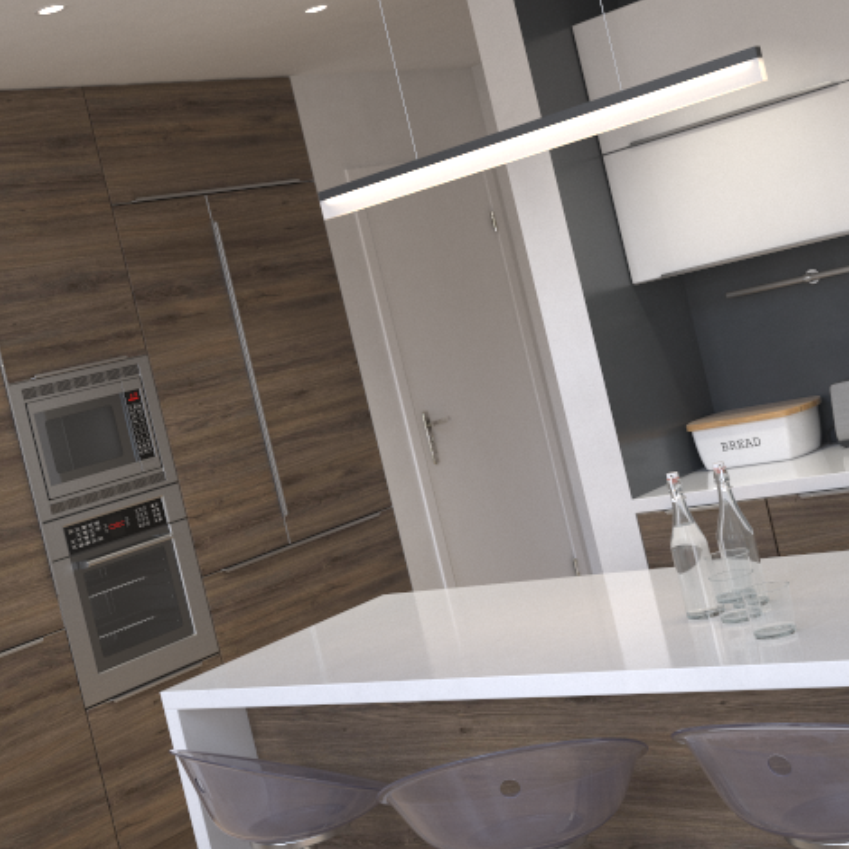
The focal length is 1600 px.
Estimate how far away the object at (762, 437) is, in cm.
481.8
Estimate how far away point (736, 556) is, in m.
2.694
